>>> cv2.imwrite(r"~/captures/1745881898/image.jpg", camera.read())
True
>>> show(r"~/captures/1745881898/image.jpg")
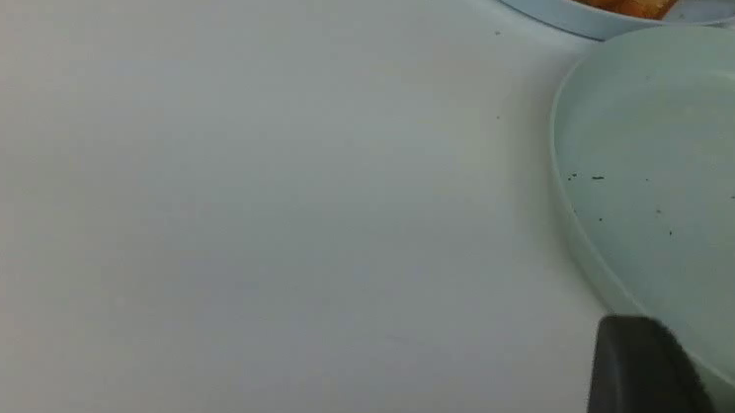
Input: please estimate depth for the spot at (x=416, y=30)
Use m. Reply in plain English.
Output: Approximately 0.354 m.
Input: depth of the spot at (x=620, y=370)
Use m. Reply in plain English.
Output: Its depth is about 0.101 m.
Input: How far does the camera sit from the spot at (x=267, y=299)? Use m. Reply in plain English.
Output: Somewhere near 0.255 m.
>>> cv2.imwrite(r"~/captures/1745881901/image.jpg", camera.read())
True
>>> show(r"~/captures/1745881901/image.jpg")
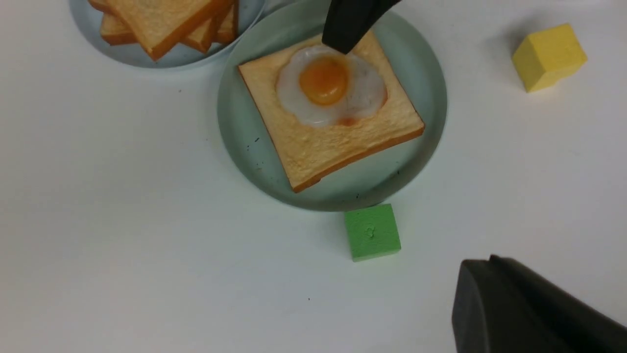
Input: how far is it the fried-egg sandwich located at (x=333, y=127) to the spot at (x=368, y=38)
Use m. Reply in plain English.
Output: roughly 0.083 m
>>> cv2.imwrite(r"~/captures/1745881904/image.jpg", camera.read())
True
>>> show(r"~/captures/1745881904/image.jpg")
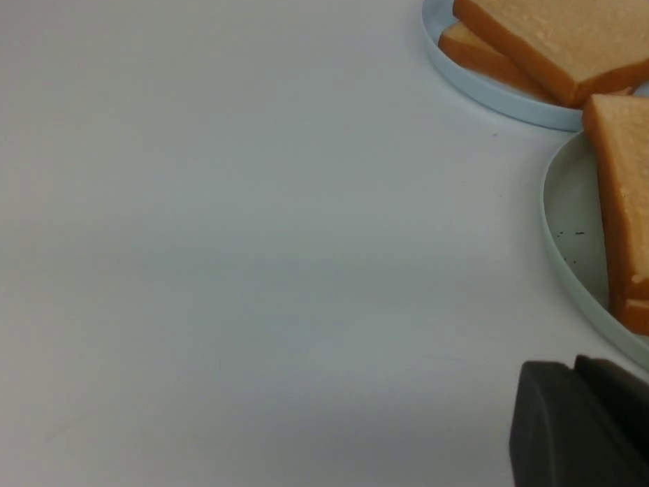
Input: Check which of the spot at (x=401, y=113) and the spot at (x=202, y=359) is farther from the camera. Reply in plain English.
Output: I think the spot at (x=401, y=113).
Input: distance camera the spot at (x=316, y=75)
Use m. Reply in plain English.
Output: Roughly 0.391 m from the viewpoint.
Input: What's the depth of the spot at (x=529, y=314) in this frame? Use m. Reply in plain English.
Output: I'd say 0.273 m.
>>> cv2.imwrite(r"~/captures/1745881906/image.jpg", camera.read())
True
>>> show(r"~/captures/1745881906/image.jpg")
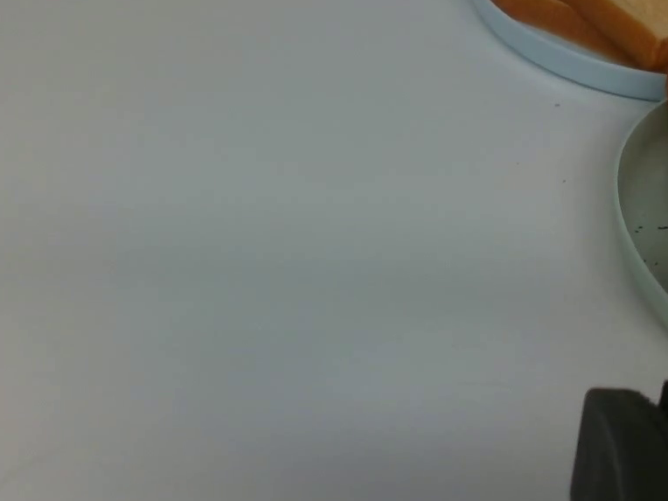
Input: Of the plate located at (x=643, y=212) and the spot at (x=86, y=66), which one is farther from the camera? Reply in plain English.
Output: The spot at (x=86, y=66), I'd say.
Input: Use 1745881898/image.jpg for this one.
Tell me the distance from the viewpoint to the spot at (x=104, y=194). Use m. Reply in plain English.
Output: Depth: 0.268 m.
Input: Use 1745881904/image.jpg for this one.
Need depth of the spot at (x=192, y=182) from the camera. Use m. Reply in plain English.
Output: 0.317 m or so.
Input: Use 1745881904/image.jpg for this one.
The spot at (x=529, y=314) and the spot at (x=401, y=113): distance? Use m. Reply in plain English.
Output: The distance is about 0.150 m.
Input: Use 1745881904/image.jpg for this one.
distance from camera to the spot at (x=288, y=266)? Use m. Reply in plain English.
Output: 0.283 m.
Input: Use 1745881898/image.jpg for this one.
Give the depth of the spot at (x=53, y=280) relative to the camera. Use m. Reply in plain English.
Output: Approximately 0.245 m.
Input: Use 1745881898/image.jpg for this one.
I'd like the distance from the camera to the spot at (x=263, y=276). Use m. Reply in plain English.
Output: I'd say 0.260 m.
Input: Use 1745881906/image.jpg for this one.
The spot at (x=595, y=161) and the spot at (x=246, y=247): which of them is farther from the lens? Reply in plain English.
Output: The spot at (x=595, y=161).
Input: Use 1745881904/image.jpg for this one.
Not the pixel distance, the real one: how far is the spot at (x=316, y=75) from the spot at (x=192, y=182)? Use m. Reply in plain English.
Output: About 0.121 m apart.
